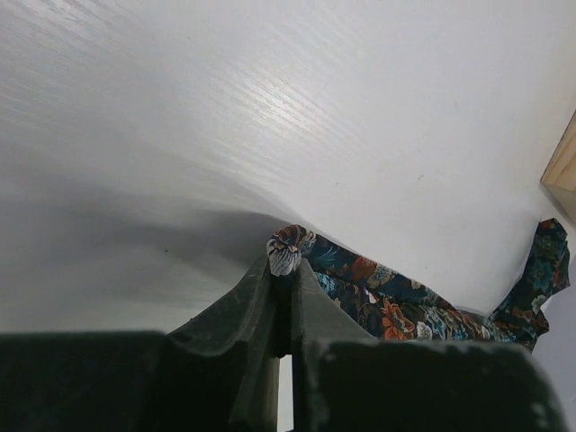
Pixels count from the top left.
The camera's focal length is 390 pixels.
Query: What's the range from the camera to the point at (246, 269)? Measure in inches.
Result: 7 inches
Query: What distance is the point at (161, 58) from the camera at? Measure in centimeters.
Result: 12 centimeters
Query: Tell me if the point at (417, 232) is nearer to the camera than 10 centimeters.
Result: no
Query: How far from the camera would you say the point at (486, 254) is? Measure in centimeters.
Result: 39 centimeters
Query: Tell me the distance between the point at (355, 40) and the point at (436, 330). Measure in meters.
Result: 0.22 meters
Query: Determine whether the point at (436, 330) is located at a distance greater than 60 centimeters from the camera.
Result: no
